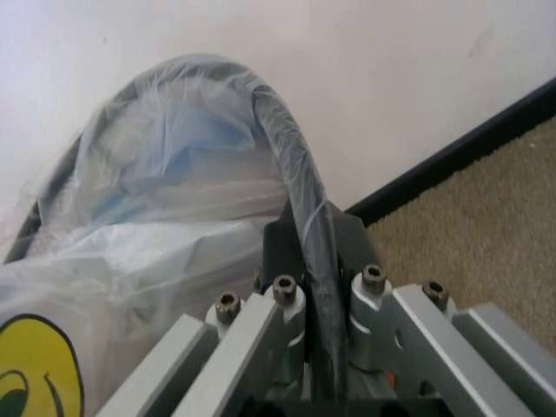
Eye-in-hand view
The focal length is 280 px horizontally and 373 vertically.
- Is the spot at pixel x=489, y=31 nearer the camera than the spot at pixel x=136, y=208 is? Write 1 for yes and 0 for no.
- 0
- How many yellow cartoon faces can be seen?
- One face.
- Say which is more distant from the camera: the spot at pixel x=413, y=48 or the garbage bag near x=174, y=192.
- The spot at pixel x=413, y=48
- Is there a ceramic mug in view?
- No, there is no ceramic mug in view.
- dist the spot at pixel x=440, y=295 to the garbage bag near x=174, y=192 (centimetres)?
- 13.9 cm
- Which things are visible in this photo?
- A translucent plastic bag over a dark curved rim, a yellow cartoon face, a pale wall with a black baseboard, a brown carpet and the metal gripper are visible.
